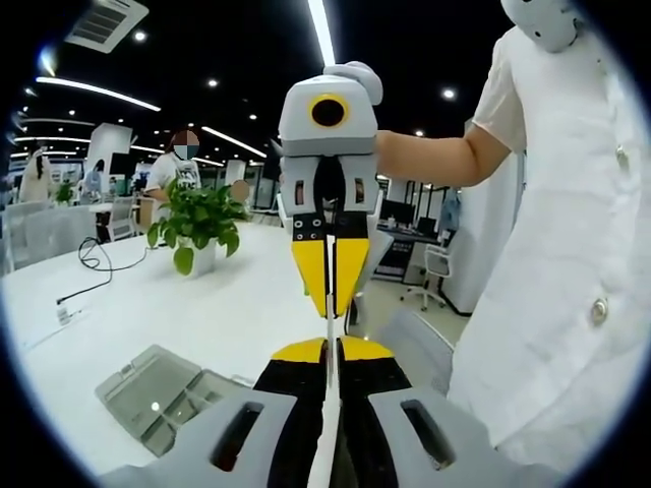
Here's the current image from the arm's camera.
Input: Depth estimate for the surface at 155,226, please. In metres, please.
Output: approximately 0.498 metres
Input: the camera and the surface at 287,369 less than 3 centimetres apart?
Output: no
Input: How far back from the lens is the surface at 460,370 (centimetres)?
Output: approximately 14.6 centimetres
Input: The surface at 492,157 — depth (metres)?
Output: approximately 0.260 metres
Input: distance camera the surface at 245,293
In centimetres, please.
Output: approximately 57.7 centimetres
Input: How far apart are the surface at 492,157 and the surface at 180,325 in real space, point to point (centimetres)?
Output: approximately 68.0 centimetres
